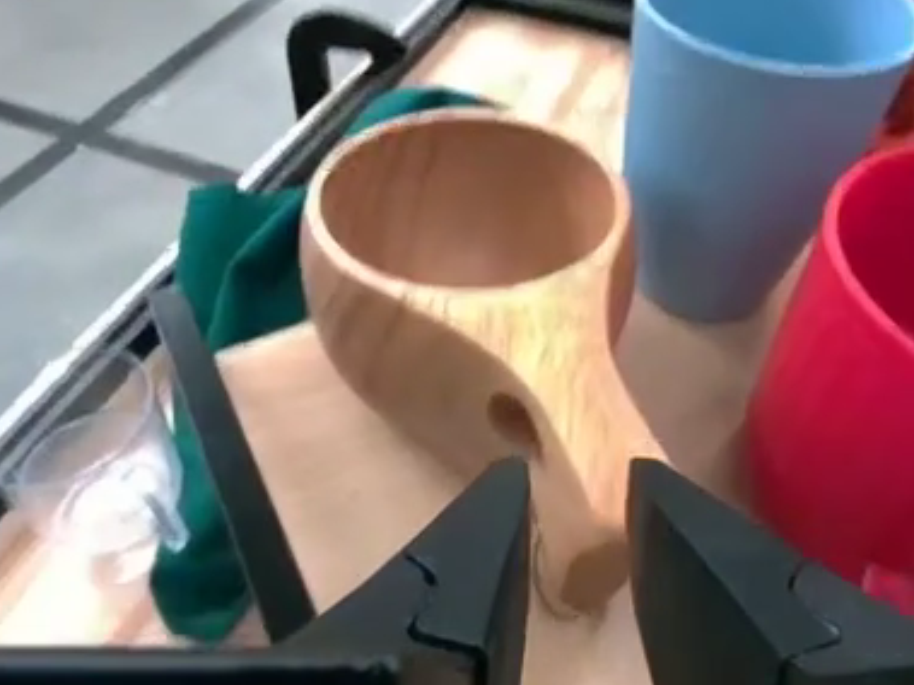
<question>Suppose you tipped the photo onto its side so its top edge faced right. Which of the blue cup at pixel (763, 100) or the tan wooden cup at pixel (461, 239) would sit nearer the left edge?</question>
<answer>The tan wooden cup.</answer>
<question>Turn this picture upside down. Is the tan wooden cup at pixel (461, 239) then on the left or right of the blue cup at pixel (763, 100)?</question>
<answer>Right.</answer>
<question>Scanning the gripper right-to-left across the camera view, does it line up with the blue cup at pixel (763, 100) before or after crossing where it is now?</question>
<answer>Before.</answer>
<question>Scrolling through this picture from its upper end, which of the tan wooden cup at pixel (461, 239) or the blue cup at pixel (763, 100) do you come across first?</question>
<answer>The blue cup.</answer>
